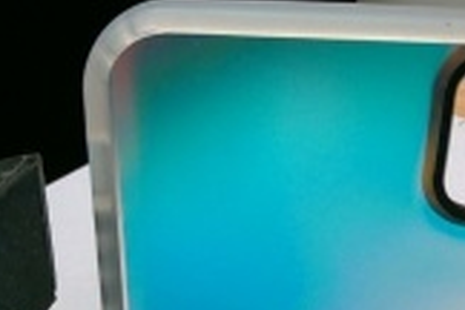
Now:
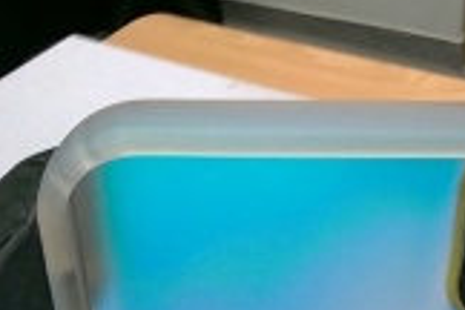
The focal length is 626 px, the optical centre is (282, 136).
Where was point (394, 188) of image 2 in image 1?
moved
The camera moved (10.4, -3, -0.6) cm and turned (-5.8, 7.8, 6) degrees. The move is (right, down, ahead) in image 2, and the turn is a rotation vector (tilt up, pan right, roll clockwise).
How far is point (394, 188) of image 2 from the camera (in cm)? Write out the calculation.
In image 1: it moved, so can't triangulate
Estimated depth ~ 7.0 cm
